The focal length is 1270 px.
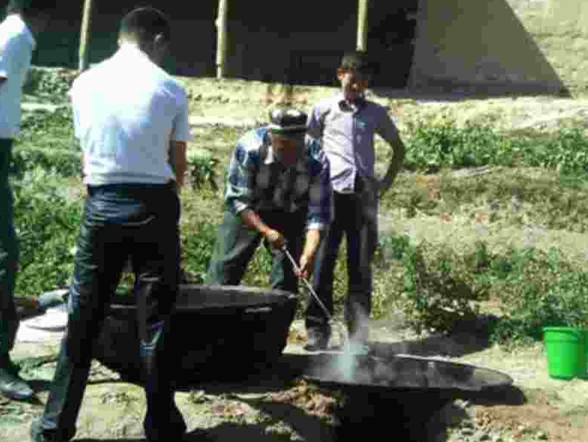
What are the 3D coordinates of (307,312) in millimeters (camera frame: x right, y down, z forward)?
(88, 599, 8345)

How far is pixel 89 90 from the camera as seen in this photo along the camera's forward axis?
5.58 m

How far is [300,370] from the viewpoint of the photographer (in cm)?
741

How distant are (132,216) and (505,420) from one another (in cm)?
244

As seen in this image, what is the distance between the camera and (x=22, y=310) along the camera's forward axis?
27.8ft

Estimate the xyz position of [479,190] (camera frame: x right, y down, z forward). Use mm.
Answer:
(1993, -321, 13658)

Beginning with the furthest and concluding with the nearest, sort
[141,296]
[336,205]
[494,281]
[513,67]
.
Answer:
[513,67], [494,281], [336,205], [141,296]

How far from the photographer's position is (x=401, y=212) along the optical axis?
1338cm

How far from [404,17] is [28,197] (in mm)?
11861

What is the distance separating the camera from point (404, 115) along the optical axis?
1869cm

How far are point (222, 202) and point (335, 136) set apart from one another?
4791 mm

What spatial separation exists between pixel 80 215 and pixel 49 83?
31.1 ft

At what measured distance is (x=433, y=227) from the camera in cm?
1248

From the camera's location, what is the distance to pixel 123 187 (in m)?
5.53

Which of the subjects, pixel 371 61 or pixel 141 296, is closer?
pixel 141 296

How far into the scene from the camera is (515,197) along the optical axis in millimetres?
13446

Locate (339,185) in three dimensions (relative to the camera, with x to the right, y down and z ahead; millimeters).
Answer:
(299, -230, 8331)

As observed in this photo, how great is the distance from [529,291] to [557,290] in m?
0.21

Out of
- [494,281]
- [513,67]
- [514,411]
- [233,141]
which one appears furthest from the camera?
[513,67]

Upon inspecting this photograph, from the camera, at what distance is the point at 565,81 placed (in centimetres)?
2126

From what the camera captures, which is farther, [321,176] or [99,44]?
[99,44]

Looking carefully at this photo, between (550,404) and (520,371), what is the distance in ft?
3.21

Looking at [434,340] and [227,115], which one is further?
[227,115]
